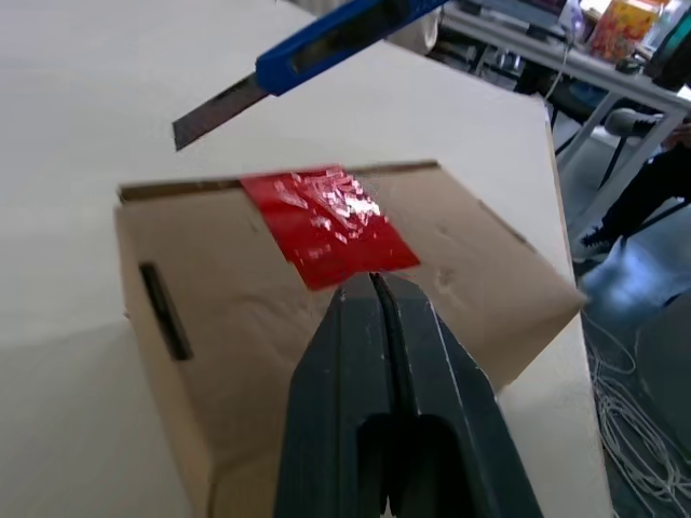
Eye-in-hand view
(1) is the spot at pixel (211, 383) behind the red tape located at (327, 223) depth-wise
True or false?
Solution: false
(2) Now determine: the spot at pixel (628, 33) or the spot at pixel (552, 268), which is farther from the camera?
Solution: the spot at pixel (628, 33)
(3) how far away is the spot at pixel (507, 36) from the camera in this shot
Solution: about 1048 millimetres
(4) how far the red tape located at (327, 223) from the spot at pixel (507, 36)
Solution: about 1131 millimetres
(5) Relative to the camera, is the spot at pixel (326, 218) nearer than the spot at pixel (564, 237)? True or false?
Solution: true
(6) Estimate the camera's range to the spot at pixel (310, 251).
Solution: about 141 millimetres
